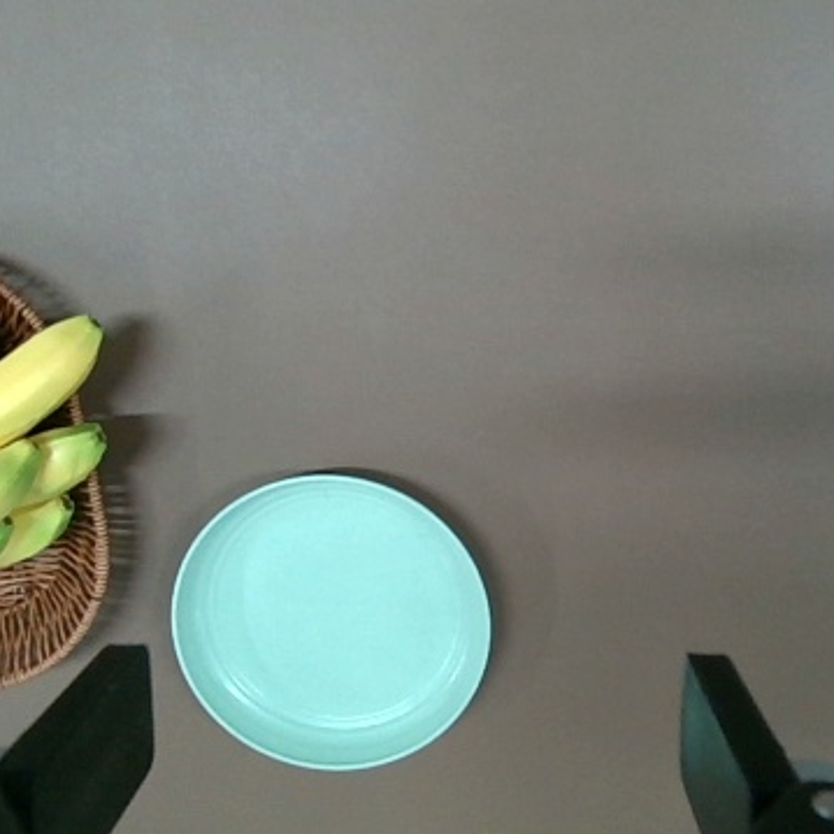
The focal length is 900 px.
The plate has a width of 19.8 cm.
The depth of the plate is 57.8 cm.
